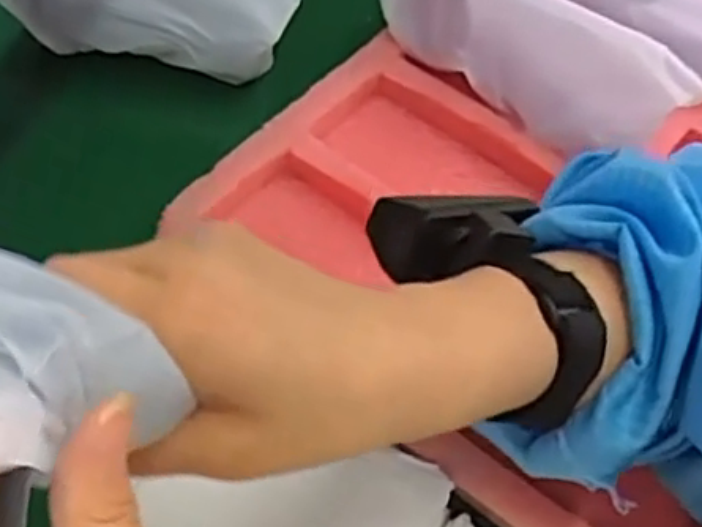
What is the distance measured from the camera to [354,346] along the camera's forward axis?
0.269m

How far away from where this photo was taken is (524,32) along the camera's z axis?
50.5 cm

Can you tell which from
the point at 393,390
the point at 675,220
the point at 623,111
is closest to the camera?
the point at 393,390

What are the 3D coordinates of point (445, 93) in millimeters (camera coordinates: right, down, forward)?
(53, -97, 534)

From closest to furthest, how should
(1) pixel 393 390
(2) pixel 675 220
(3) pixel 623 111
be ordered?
(1) pixel 393 390
(2) pixel 675 220
(3) pixel 623 111

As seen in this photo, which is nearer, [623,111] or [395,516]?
[395,516]

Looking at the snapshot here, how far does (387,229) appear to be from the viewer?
361 mm

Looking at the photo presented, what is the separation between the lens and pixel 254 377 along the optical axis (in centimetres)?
24.9

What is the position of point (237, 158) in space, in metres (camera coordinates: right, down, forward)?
(-0.062, -0.057, 0.492)

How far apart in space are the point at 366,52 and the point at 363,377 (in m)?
0.318

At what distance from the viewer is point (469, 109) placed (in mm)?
528

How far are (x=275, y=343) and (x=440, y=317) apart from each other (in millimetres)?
77

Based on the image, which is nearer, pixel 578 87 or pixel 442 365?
pixel 442 365

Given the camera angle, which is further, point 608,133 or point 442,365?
point 608,133

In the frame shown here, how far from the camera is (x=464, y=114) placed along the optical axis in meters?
0.528

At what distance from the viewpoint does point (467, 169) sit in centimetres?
52.5

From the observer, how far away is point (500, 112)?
52.6 centimetres

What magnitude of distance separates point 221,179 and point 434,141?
12.7 centimetres

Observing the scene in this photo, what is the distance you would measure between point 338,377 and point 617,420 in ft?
0.419

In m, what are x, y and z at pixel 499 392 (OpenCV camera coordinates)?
(0.049, 0.043, 0.306)

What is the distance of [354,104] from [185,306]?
0.313 metres

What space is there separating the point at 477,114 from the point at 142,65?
0.698 feet

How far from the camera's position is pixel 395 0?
53.4 centimetres
